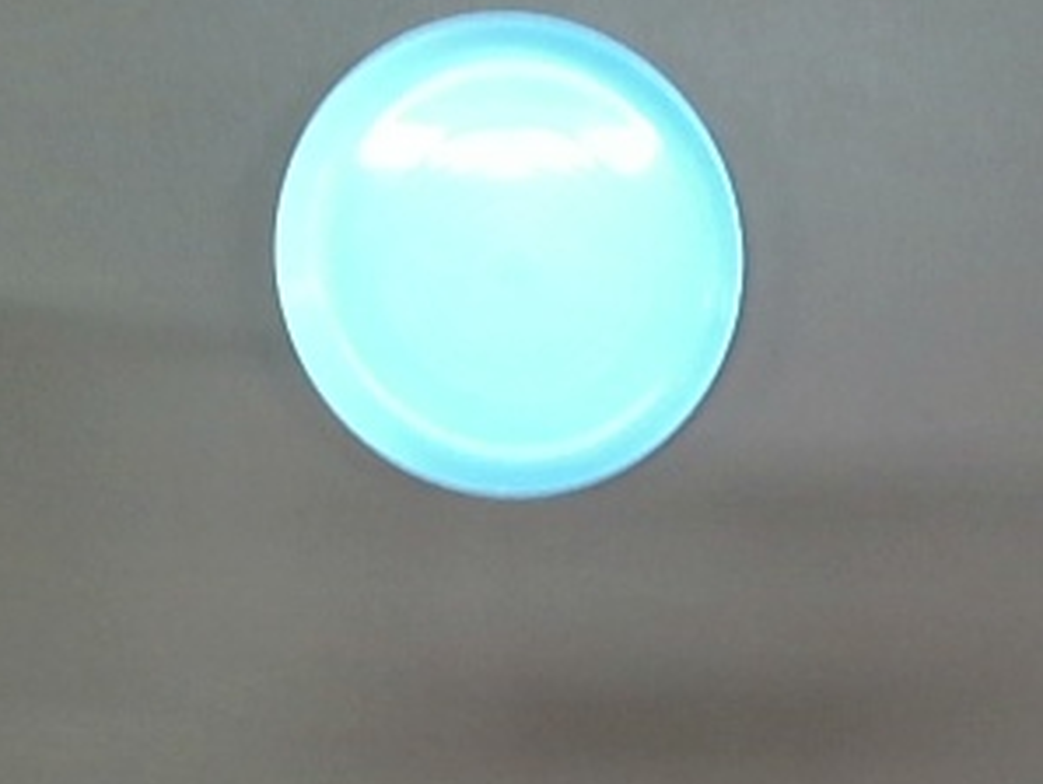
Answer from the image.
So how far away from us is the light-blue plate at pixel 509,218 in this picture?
0.547 m
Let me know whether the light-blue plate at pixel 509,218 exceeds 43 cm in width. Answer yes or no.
No
